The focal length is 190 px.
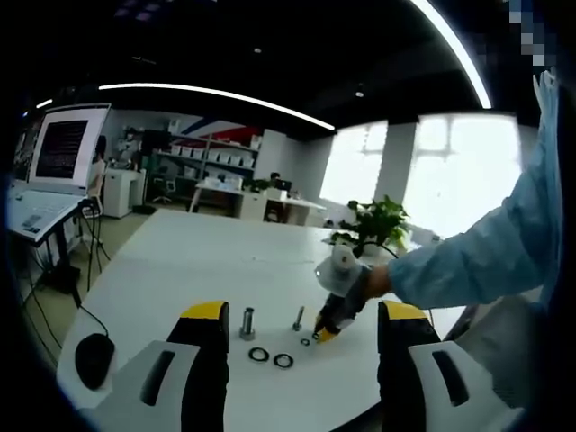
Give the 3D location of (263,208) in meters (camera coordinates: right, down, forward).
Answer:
(-0.645, -0.191, 3.233)

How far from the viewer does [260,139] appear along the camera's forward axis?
5.46m

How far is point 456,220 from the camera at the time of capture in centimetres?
184.7

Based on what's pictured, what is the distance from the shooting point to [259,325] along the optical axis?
0.34 metres

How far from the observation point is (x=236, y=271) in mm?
541

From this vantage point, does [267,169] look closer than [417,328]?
No

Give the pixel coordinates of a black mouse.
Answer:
[93,360]

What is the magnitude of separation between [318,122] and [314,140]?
3.902 feet

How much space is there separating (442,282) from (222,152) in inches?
230.07

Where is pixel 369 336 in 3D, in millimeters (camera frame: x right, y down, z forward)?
(160, 272, 362)

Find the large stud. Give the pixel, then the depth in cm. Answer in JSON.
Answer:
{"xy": [247, 322], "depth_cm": 29.3}

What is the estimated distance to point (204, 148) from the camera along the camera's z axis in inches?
189.36

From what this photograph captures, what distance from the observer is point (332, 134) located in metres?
4.83

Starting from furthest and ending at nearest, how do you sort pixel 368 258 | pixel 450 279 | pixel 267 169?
pixel 267 169 > pixel 368 258 > pixel 450 279

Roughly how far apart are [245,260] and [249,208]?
261.5 cm

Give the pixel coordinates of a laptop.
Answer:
(36, 211)

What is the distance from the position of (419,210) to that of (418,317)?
9.447 ft

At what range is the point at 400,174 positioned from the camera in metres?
2.77

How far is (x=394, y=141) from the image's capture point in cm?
290.8

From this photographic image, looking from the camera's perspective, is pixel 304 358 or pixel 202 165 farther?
pixel 202 165
